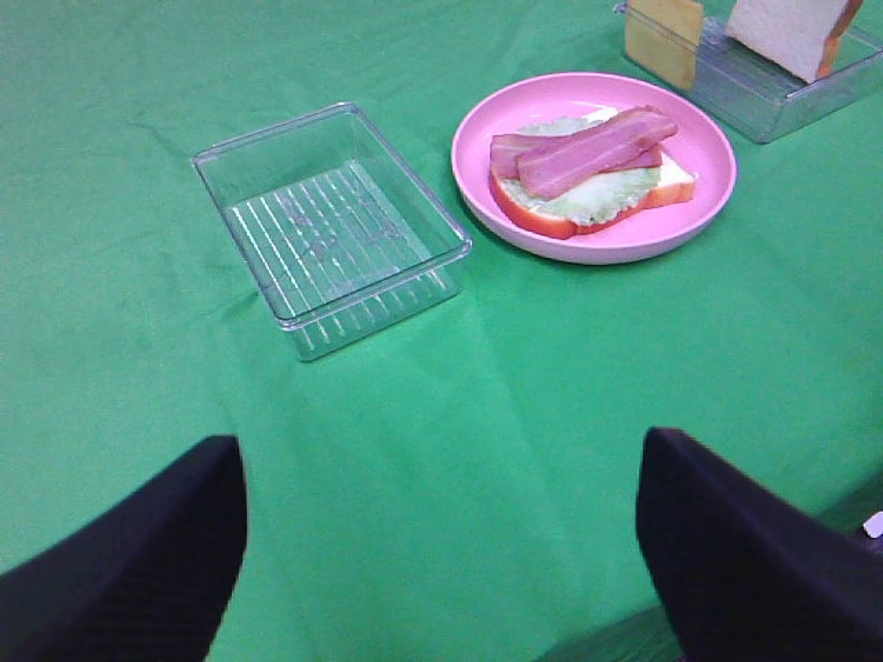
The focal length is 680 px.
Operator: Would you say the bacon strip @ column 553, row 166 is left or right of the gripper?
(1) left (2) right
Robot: 2
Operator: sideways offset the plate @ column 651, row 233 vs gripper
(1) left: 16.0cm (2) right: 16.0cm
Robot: 2
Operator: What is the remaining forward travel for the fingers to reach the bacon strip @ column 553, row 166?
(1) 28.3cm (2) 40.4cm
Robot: 2
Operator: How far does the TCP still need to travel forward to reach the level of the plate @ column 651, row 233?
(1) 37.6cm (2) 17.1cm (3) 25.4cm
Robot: 1
